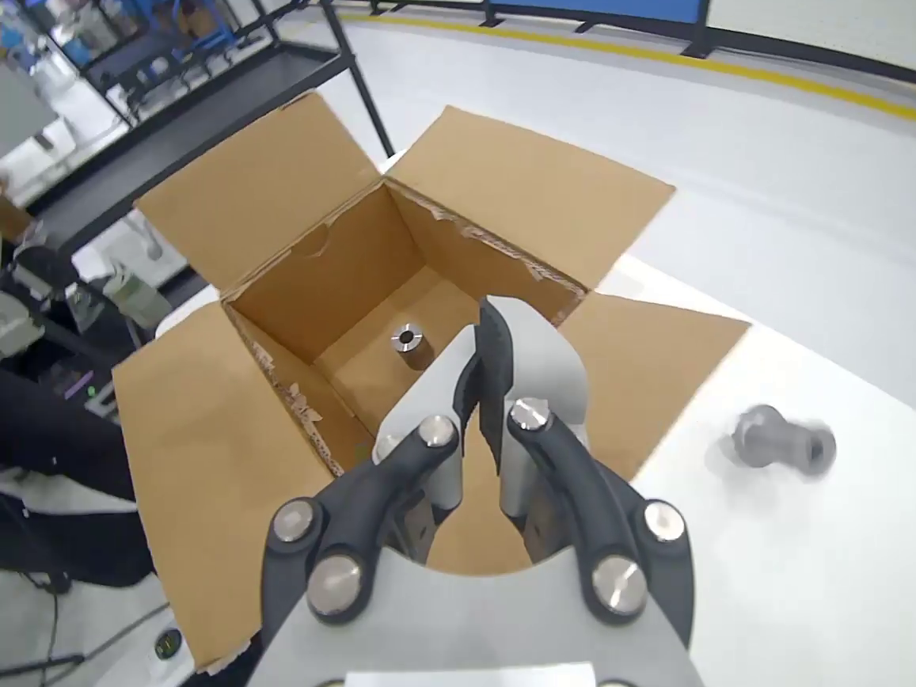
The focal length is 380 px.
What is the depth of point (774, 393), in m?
0.380
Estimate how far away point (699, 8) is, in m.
1.857
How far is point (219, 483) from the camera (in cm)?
26.5
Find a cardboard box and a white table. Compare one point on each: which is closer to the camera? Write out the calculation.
Cardboard box: pixel (260, 205), depth ≈ 40.0 cm
White table: pixel (830, 563), depth ≈ 29.8 cm
Depths: 29.8 < 40.0
Closer to the camera: white table
